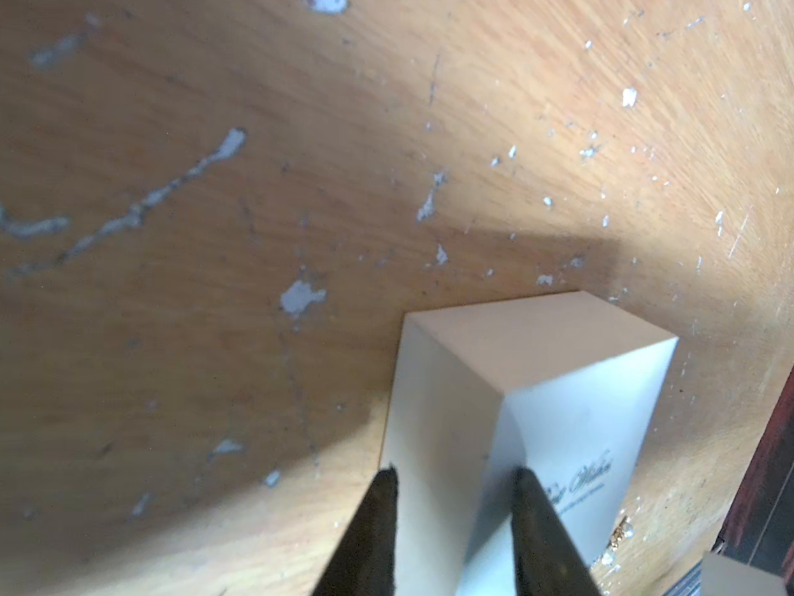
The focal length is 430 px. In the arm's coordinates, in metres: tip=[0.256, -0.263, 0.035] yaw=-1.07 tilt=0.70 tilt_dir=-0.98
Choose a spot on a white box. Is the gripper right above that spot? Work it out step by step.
White box: at (529, 380)
Spot straight below the gripper: (439, 485)
Error right in the image ≈ 0.014 m
Error up in the image ≈ 0.026 m
Image right, in the arm's axes = (cos(yaw), sin(yaw)) = (cos(-1.07), sin(-1.07)) = (0.480, -0.877)
Image up, in the arm's axes = (-sin(yaw), cos(yaw)) = (0.877, 0.480)
Move = error right × image right + error up × image up = 0.014 × (0.480, -0.877) + 0.026 × (0.877, 0.480) = (0.030, 0.000) m
New position = tip + move = (0.256, -0.263) + (0.030, 0.000) = (0.286, -0.263) m
Distance to move = √(0.030² + 0.000²) = 0.030 m
Lined up (within 0.02 m)? 0.030 ≥ 0.02, so no
